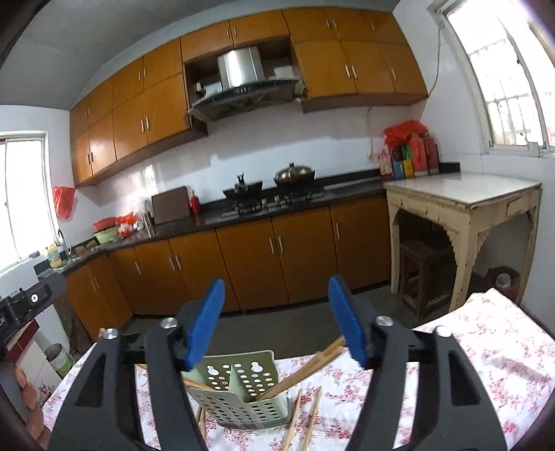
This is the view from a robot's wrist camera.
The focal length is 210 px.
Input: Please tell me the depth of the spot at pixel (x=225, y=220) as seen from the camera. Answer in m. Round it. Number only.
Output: 1.38
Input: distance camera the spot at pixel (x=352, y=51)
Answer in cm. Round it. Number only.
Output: 122
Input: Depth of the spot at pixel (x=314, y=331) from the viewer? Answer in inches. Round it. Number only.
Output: 48
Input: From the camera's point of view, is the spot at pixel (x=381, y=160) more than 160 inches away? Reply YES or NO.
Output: NO
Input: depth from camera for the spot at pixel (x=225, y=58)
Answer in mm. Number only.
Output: 1308
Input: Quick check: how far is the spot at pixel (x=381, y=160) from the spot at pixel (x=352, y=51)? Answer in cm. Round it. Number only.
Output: 100
